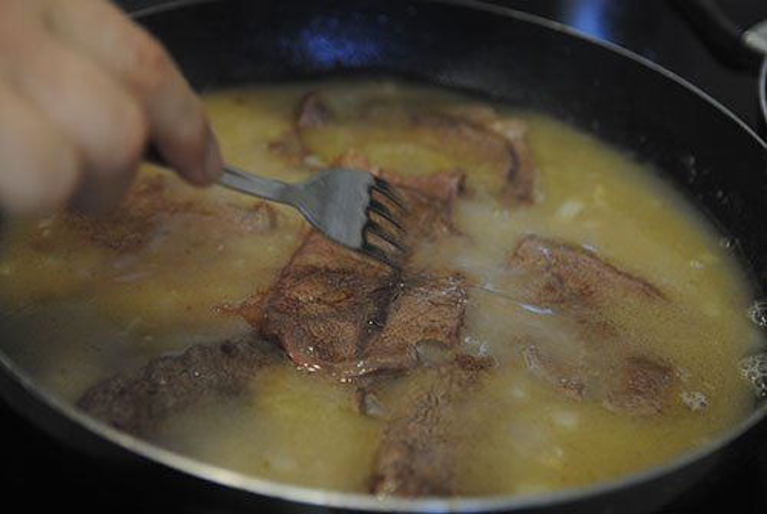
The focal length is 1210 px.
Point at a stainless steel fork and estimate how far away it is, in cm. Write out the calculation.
Position in the image: (332, 206)
Edges: (148, 148), (402, 227)
Apparent size = sqrt((402 - 148)**2 + (227 - 148)**2) = 266 px
Actual size ~ 9.6 cm
Distance from the camera = focal length * actual size / apparent size = 1210 * 9.6 / 266 = 43.7 cm
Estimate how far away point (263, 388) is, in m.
0.417
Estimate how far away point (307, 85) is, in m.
0.589
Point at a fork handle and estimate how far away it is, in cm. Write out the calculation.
Position in the image: (237, 180)
Edges: (144, 152), (287, 195)
Apparent size = sqrt((287 - 144)**2 + (195 - 152)**2) = 149 px
Actual size ~ 4.9 cm
Distance from the camera = focal length * actual size / apparent size = 1210 * 4.9 / 149 = 39.8 cm
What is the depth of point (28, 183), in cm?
32.1
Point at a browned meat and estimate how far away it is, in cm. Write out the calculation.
Position in the image: (431, 134)
Edges: (296, 112), (529, 155)
Apparent size = sqrt((529 - 296)**2 + (155 - 112)**2) = 237 px
Actual size ~ 10.7 cm
Distance from the camera = focal length * actual size / apparent size = 1210 * 10.7 / 237 = 54.6 cm
